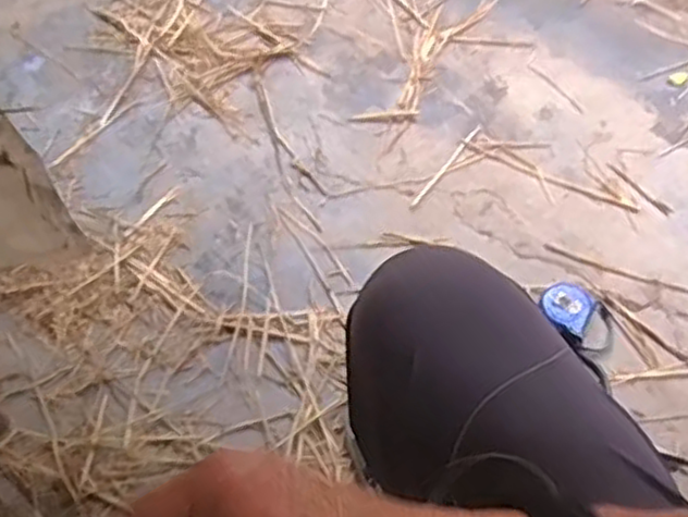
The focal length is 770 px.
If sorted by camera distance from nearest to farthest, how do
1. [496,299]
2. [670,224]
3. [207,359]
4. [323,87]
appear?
[496,299] → [207,359] → [670,224] → [323,87]

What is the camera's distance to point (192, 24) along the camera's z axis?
4.378 ft

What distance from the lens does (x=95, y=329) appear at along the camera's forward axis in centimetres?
100.8

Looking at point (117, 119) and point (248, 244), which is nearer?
point (248, 244)

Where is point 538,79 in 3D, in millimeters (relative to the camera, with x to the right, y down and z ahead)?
(323, -297, 1299)

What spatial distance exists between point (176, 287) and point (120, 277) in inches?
3.17

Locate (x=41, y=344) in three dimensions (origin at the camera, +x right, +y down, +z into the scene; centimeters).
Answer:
(-40.0, 11.4, 99.2)

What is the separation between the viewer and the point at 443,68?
1304mm

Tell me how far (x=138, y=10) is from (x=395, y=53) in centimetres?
46.1

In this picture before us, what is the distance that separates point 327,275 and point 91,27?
0.649 meters

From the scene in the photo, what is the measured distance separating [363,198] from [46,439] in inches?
21.79

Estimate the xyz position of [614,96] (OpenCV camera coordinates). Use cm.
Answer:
(43.9, -26.4, 127.8)

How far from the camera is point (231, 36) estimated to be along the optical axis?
132.7 centimetres

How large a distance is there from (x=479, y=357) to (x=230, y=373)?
57.0 centimetres

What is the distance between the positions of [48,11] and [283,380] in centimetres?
83.4

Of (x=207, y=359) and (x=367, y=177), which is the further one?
(x=367, y=177)

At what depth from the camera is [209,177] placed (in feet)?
3.804

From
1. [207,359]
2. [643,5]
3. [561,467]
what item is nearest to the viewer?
[561,467]

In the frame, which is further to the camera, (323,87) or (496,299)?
(323,87)

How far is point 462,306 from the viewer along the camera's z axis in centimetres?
48.4

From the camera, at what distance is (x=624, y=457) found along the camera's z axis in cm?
44.7

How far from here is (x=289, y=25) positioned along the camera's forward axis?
1.352 metres

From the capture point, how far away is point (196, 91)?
4.077 feet
